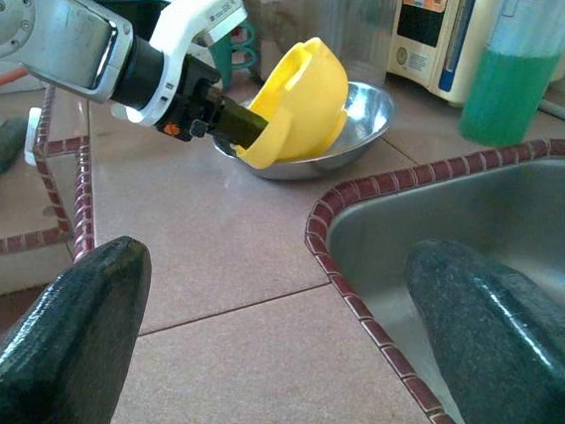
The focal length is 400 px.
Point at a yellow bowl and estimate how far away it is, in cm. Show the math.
Location: (301, 100)
Opposite edges: (262, 168), (336, 57)
Size in pixels = √((336 - 262)² + (168 - 57)²) = 133 px
True size ≈ 9.9 cm
Depth = focal length · true size / size in pixels = 400 · 9.9 / 133 = 29.8 cm
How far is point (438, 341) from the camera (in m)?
0.085
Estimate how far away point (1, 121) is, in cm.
69.9
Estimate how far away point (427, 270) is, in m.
0.089
